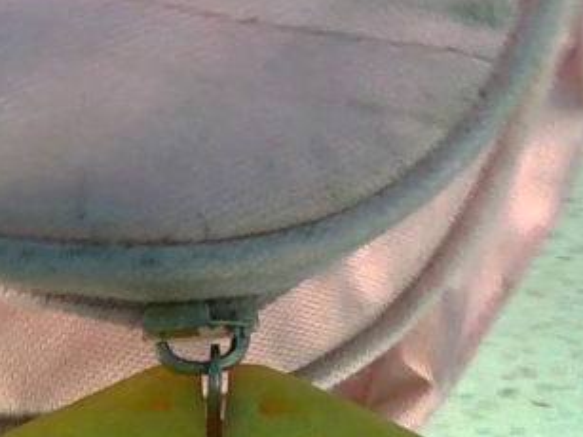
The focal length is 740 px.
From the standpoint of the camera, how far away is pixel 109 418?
0.250 feet

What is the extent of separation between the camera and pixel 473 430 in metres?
0.246

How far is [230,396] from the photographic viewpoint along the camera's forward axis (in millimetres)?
83

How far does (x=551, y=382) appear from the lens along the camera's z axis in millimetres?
256

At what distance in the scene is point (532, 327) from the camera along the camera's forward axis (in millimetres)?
256
